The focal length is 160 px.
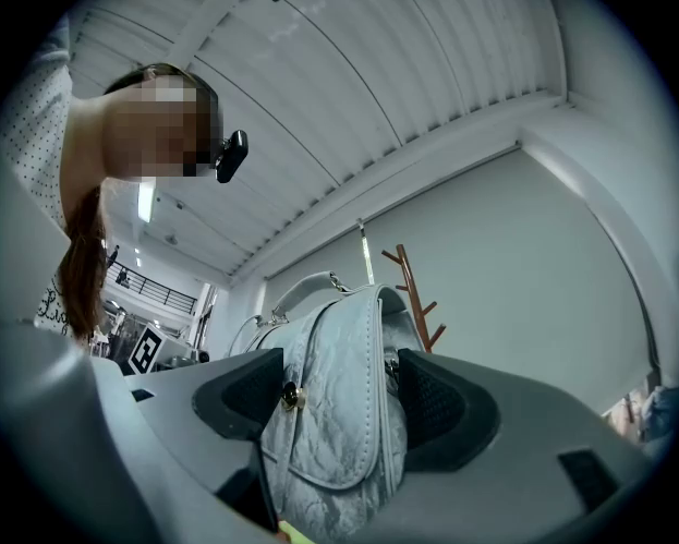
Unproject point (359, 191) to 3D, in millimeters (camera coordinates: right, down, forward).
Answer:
(182, -747, 1429)

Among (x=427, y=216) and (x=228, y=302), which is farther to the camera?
(x=228, y=302)

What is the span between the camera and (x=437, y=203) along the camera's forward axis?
1135mm

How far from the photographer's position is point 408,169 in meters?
1.22

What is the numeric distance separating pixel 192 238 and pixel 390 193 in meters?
2.69

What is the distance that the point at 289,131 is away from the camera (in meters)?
1.09

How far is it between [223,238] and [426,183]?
2.52m

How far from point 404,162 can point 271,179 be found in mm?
1254

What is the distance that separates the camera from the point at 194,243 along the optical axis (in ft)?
6.60

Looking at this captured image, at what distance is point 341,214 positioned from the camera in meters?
1.57

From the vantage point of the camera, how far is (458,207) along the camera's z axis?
1.01 m

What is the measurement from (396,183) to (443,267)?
840 millimetres

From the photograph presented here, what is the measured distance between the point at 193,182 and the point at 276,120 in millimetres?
1136

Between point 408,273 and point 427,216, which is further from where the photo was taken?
point 427,216

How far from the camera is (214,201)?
1.54 m

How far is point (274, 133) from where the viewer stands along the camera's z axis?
1.08m

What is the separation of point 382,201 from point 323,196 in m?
0.64

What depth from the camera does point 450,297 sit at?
854mm

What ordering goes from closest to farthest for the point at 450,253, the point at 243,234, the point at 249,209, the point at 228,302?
the point at 450,253 < the point at 249,209 < the point at 243,234 < the point at 228,302

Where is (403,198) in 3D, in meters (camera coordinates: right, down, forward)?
(0.570, -0.644, 1.333)

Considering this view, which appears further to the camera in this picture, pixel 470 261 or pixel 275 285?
pixel 275 285

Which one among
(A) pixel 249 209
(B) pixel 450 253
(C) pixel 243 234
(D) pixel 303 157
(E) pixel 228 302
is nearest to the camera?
(B) pixel 450 253

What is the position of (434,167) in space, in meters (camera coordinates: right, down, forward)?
(0.799, -0.875, 1.133)
